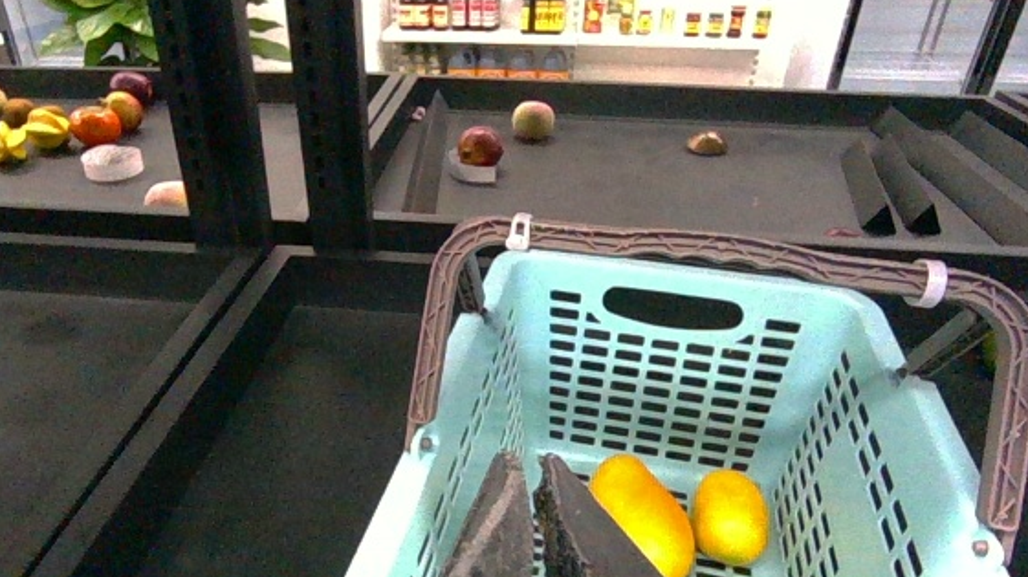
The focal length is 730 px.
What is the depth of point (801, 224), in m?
1.109
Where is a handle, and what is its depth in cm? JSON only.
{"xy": [455, 273], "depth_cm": 39.1}
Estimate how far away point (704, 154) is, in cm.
137.5
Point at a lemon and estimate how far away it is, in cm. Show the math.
Position in the image: (625, 486)
Edges: (603, 462), (692, 564)
Size in pixels = √((692 − 603)² + (564 − 462)²) = 135 px
True size ≈ 9.8 cm
Depth = focal length × true size ÷ size in pixels = 730 × 9.8 ÷ 135 = 53.0 cm
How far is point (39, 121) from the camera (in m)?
1.391
